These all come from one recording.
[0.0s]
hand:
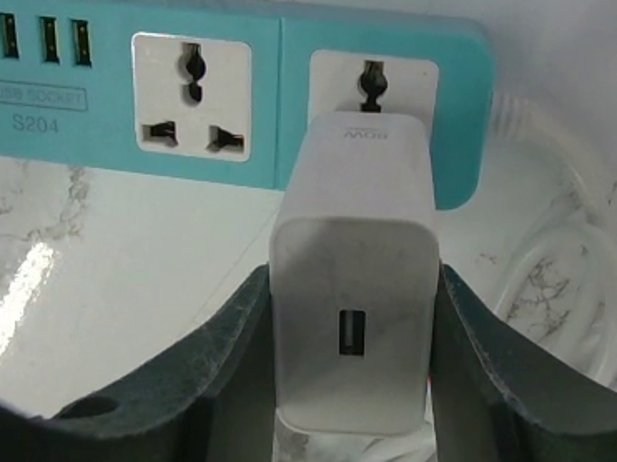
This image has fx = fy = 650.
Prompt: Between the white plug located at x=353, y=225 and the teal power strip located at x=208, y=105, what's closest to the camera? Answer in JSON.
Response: {"answer": "white plug"}

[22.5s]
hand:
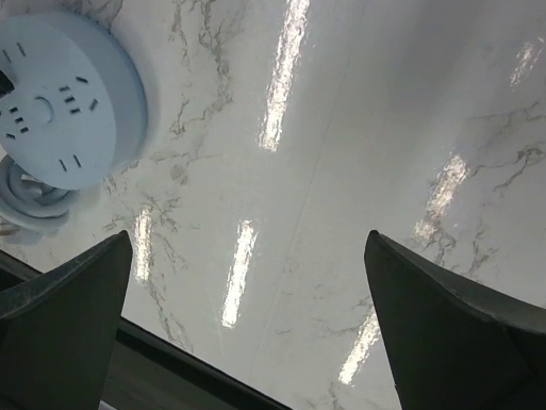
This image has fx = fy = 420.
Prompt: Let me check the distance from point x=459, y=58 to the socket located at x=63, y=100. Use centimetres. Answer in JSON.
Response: {"answer_cm": 19.6}

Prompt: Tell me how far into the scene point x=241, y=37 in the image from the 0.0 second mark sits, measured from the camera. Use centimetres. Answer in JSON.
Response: {"answer_cm": 17.0}

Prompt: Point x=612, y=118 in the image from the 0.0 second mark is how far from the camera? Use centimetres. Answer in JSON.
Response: {"answer_cm": 18.6}

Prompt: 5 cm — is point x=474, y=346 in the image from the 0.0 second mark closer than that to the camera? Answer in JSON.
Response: {"answer": false}

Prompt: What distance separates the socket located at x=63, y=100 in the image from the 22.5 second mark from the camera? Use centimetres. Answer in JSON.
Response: {"answer_cm": 21.8}

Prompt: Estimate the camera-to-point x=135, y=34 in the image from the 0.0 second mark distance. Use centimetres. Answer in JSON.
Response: {"answer_cm": 17.6}

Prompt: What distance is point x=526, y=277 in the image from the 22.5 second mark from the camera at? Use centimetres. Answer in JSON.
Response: {"answer_cm": 20.5}

